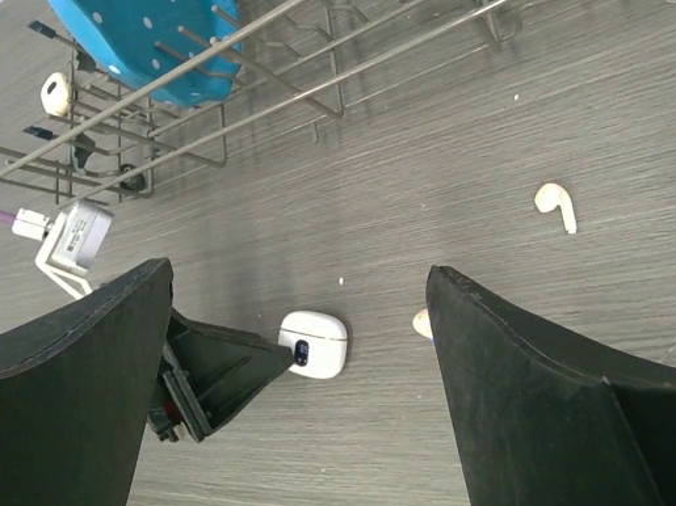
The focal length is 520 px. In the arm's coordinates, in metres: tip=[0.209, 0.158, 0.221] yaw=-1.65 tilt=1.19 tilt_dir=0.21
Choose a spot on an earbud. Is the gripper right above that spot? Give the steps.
Earbud: pixel (550, 197)
Spot straight below the gripper: (501, 311)
Offset right in the picture ≈ 0.036 m
Offset up in the picture ≈ 0.064 m
Picture right, in the arm's axes = (cos(yaw), sin(yaw)) = (cos(-1.65), sin(-1.65)) = (-0.079, -0.997)
Picture up, in the arm's axes = (-sin(yaw), cos(yaw)) = (0.997, -0.079)
Move = offset right × picture right + offset up × picture up = 0.036 × (-0.079, -0.997) + 0.064 × (0.997, -0.079) = (0.061, -0.041) m
Goal = tip + move = (0.209, 0.158) + (0.061, -0.041) = (0.270, 0.117) m
Distance to move = √(0.061² + (-0.041)²) = 0.073 m
Lined up (within 0.02 m)? 0.073 ≥ 0.02, so no
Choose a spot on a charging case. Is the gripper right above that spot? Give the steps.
Charging case: pixel (318, 337)
Spot straight below the gripper: (501, 311)
Offset right in the picture ≈ -0.118 m
Offset up in the picture ≈ -0.015 m
Picture right, in the arm's axes = (cos(yaw), sin(yaw)) = (cos(-1.65), sin(-1.65)) = (-0.079, -0.997)
Picture up, in the arm's axes = (-sin(yaw), cos(yaw)) = (0.997, -0.079)
Move = offset right × picture right + offset up × picture up = -0.118 × (-0.079, -0.997) + (-0.015) × (0.997, -0.079) = (-0.006, 0.119) m
Goal = tip + move = (0.209, 0.158) + (-0.006, 0.119) = (0.203, 0.277) m
Distance to move = √((-0.006)² + 0.119²) = 0.119 m
Lined up (within 0.02 m)? 0.119 ≥ 0.02, so no
